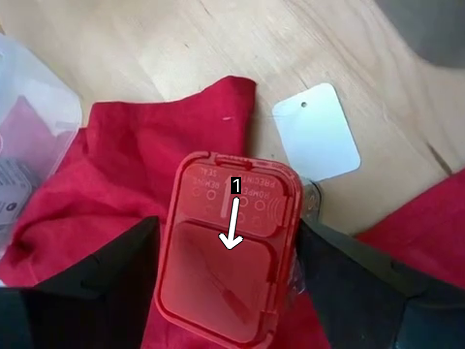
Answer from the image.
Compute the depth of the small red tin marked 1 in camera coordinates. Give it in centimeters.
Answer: Estimated at 10.6 centimetres.
